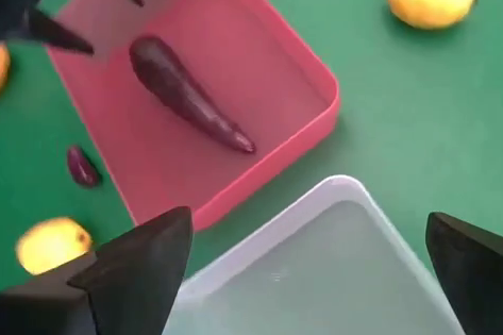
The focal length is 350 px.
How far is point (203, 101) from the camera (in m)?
0.311
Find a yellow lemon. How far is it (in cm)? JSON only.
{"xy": [56, 241], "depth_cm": 30.8}
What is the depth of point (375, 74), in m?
0.301
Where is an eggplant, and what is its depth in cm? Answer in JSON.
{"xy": [163, 74], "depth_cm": 31.8}
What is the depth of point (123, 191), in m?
0.273
